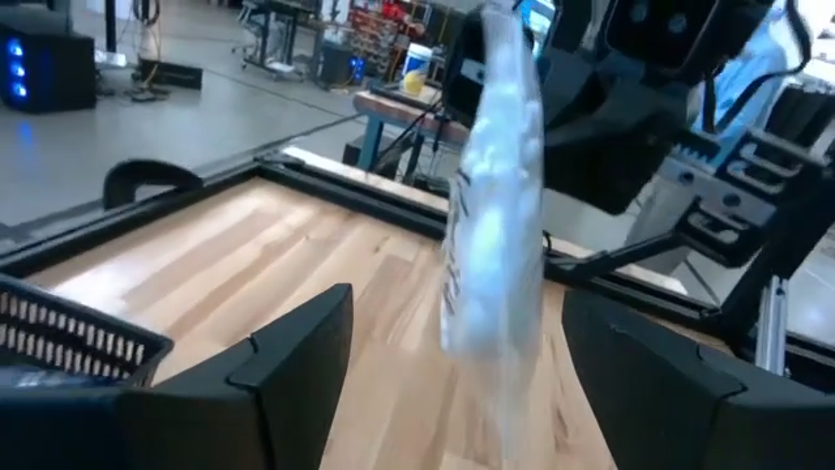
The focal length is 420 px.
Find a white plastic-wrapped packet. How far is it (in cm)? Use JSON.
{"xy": [491, 302], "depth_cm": 10.7}
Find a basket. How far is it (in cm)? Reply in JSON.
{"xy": [59, 334], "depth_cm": 26.4}
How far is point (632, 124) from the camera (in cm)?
18.0
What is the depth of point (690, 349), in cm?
7.0
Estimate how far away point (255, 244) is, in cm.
48.3
